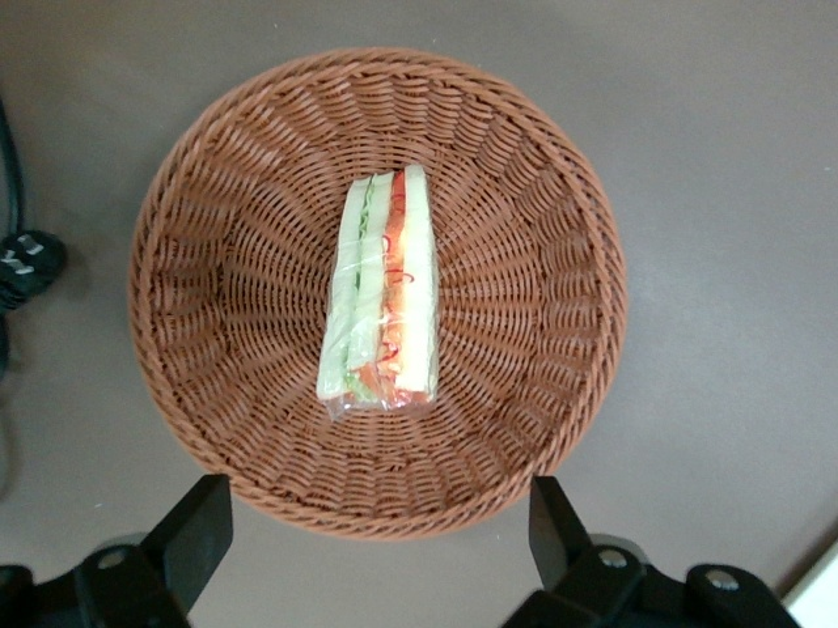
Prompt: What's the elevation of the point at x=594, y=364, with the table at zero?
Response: approximately 6.1 cm

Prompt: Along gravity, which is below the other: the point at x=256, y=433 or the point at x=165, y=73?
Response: the point at x=165, y=73

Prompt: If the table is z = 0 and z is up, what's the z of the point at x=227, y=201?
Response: approximately 2.3 cm

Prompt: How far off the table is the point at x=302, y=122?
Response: approximately 3.2 cm

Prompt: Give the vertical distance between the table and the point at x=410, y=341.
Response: approximately 12.0 cm

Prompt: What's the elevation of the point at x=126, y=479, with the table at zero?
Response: approximately 0.0 cm

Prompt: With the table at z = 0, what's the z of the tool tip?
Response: approximately 19.6 cm

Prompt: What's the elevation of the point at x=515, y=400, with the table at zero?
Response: approximately 1.9 cm

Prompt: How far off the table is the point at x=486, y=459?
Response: approximately 3.5 cm

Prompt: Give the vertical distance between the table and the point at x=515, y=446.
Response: approximately 4.3 cm

